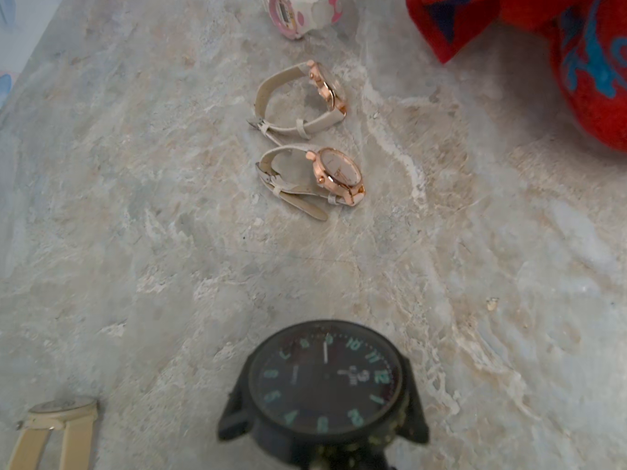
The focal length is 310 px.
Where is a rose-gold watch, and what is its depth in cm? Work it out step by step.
Position in the image: (337, 173)
Edge pixels: (295, 206), (329, 147)
Size in pixels = √((329 − 295)² + (206 − 147)²) = 68 px
Actual size ≈ 3.8 cm
Depth = focal length × actual size ÷ size in pixels = 310 × 3.8 ÷ 68 = 17.3 cm
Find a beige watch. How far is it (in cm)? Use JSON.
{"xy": [310, 69], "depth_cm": 17.8}
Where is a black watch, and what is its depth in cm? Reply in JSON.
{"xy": [325, 401], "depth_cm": 7.3}
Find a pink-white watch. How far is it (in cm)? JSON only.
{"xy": [294, 10], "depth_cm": 20.8}
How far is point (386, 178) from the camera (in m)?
0.172
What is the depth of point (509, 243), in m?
0.142
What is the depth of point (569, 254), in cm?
13.3
